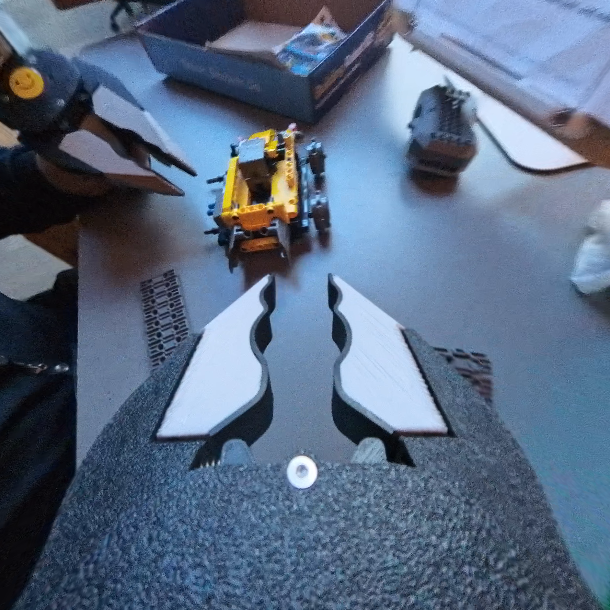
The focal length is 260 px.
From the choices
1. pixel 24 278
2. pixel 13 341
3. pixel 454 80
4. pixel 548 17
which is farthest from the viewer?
pixel 24 278

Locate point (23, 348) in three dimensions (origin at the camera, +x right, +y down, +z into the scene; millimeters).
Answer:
(-275, 42, 254)

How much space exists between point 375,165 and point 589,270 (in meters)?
0.219

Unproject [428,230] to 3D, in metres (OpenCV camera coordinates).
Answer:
(0.120, -0.072, 0.255)

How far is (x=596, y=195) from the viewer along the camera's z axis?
0.820 feet

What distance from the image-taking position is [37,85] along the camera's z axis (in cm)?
21.4

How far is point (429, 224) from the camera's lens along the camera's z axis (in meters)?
0.258

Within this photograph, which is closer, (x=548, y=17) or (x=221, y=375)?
(x=221, y=375)

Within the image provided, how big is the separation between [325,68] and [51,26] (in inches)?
169.78

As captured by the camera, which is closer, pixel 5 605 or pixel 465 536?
pixel 465 536

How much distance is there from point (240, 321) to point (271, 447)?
0.435ft

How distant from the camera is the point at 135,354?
23.3 cm

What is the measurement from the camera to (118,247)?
0.291 m

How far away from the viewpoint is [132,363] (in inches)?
9.06

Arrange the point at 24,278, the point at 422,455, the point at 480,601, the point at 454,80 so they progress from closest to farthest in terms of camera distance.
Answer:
the point at 480,601 → the point at 422,455 → the point at 454,80 → the point at 24,278

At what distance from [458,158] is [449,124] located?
1.51 inches

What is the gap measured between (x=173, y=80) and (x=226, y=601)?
61.9 centimetres

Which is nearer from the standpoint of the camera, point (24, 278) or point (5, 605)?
point (5, 605)

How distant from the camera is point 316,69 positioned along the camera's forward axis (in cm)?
29.5

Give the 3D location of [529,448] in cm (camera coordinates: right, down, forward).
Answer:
(14.8, 9.4, 17.2)

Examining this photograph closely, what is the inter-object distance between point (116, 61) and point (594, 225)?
773 millimetres

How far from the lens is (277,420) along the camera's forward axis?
0.647 ft

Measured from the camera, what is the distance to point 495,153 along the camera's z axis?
0.943 ft
